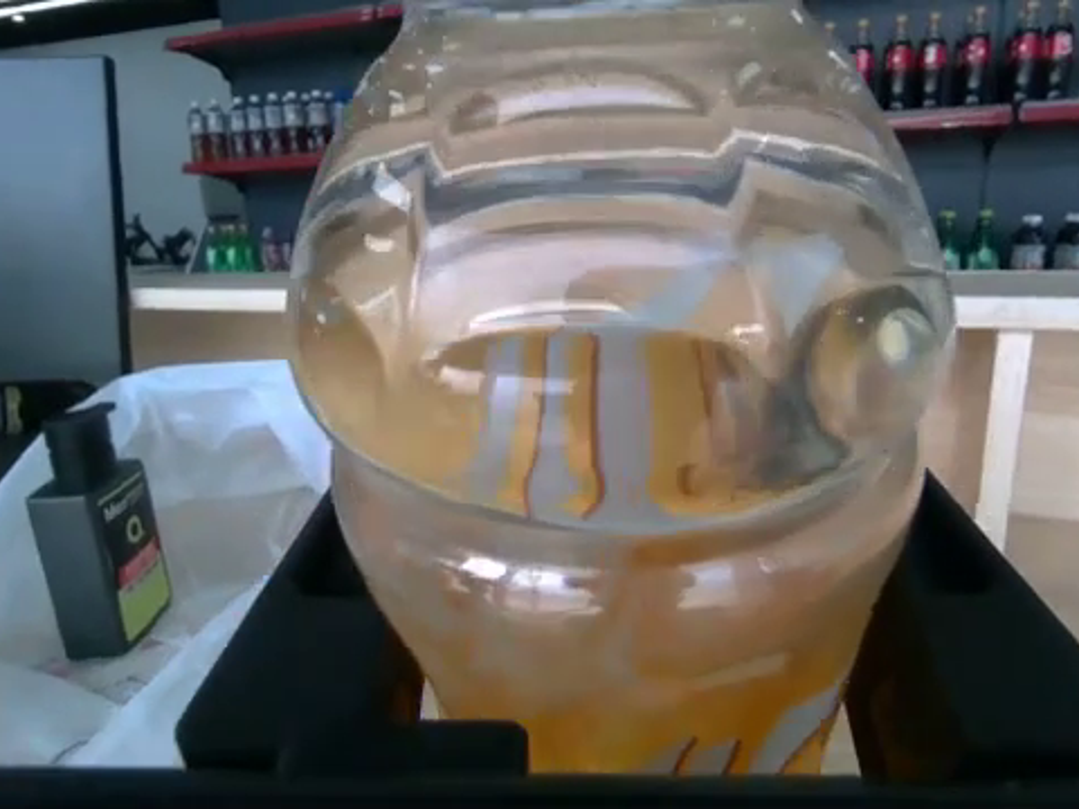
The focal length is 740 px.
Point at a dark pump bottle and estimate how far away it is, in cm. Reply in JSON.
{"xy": [91, 508], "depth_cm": 41.5}
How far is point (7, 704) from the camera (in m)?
0.39
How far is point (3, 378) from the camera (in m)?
0.72
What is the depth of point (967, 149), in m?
1.76
